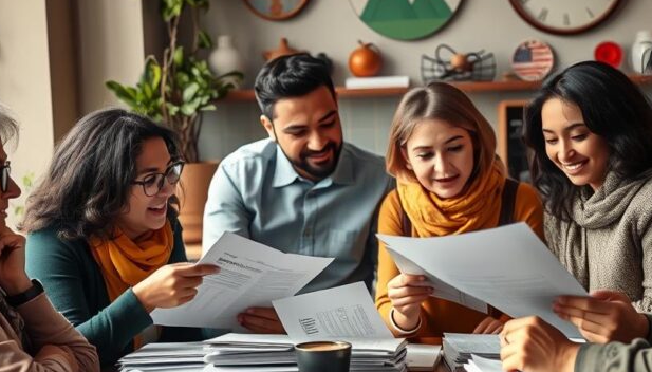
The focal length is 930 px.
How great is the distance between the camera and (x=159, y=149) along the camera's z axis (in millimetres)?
2137

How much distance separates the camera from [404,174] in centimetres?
241

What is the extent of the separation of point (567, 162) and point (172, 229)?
3.22ft

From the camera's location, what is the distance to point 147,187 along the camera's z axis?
6.86ft

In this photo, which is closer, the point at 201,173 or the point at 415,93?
the point at 415,93

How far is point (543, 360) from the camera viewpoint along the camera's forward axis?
51.6 inches

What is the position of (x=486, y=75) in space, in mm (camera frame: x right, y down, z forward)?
(805, -553, 4650)

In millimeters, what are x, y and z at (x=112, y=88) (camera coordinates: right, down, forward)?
(-967, -442, 4298)

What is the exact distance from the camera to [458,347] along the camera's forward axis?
5.46 feet

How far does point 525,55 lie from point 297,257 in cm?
313

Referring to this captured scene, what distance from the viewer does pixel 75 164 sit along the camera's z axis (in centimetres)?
210

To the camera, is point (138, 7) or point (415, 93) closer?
point (415, 93)

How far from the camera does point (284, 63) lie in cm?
271

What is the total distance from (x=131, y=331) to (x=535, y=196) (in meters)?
1.10

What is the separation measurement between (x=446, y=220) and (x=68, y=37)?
2757 millimetres

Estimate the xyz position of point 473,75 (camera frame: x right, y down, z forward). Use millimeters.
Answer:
(730, -544, 4579)

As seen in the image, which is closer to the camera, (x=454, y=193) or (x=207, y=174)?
(x=454, y=193)

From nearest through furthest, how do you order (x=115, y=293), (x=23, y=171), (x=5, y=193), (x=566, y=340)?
1. (x=566, y=340)
2. (x=5, y=193)
3. (x=115, y=293)
4. (x=23, y=171)

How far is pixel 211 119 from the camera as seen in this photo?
4.88 m

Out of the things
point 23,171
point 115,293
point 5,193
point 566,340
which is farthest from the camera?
point 23,171

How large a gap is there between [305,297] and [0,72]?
2.84 metres

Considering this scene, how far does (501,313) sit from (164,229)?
81cm

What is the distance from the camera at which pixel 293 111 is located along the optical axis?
267 cm
